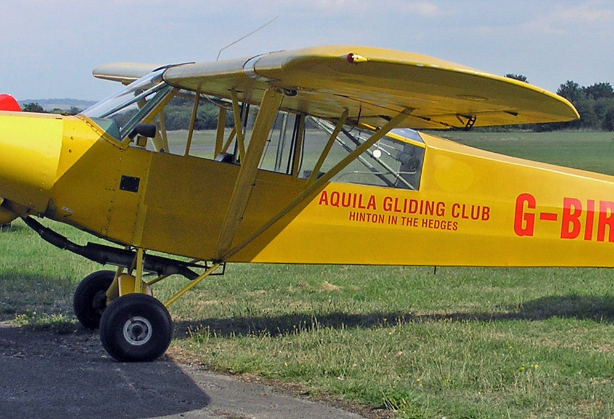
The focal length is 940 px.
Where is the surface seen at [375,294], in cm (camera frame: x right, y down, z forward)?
(80, 98, 1084)

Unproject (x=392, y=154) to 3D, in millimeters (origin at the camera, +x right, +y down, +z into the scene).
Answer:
(792, -504, 8605)

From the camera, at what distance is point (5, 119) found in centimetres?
760

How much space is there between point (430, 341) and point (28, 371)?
3.27 m

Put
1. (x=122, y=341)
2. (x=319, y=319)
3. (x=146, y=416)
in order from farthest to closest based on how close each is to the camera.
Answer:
(x=319, y=319) > (x=122, y=341) > (x=146, y=416)

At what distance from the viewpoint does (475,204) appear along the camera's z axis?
28.6 ft

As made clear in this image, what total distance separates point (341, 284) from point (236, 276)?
154 centimetres

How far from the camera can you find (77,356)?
7.81m

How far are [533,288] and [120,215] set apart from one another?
546 cm

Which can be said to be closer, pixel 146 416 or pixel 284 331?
pixel 146 416

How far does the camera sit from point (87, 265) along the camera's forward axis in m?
12.9

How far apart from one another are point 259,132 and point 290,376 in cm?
198

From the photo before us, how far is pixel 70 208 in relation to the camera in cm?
781

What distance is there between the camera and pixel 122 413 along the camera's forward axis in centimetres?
619

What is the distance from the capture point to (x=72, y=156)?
7.74 metres

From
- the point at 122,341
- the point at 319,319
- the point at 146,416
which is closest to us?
the point at 146,416

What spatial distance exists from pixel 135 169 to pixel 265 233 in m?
1.24

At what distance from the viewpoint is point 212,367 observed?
7.44 m

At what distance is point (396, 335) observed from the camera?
27.6 ft

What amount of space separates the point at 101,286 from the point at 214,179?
1.72 meters

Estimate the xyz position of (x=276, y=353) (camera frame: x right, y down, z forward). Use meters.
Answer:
(-0.24, 1.18, 7.72)

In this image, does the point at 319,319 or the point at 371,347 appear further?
the point at 319,319

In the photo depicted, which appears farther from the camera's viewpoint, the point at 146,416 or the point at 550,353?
the point at 550,353
